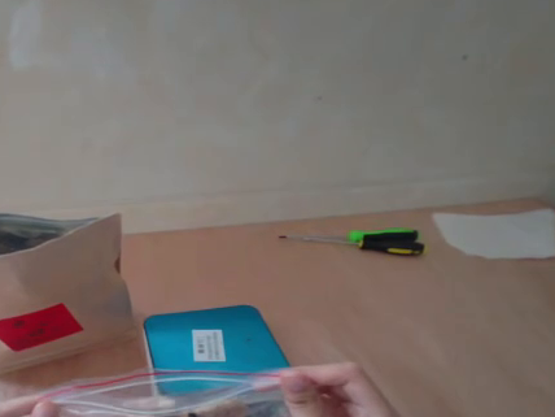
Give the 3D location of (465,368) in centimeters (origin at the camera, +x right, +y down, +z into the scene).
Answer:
(18.9, 21.6, 44.8)

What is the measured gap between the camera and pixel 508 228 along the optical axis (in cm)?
72.8

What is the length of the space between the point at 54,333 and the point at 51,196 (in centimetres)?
30.3

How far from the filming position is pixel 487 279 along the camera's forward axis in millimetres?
601

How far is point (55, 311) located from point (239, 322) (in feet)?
0.663

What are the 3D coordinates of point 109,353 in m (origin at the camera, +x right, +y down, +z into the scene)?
(-0.164, 0.189, 0.366)

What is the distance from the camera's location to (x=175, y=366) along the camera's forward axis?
1.148 feet

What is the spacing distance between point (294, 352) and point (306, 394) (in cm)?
22.4

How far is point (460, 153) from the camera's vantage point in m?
0.719

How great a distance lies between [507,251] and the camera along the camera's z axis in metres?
0.667

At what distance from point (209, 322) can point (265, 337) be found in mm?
61

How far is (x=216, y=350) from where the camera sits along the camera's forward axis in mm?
377

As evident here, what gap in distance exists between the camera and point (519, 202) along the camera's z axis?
0.807 meters

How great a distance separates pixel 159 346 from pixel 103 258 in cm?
15.0

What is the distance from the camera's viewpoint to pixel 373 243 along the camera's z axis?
638 mm

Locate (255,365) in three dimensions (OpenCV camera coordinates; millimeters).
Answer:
(-15, 192, 367)

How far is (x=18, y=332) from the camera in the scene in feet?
0.908
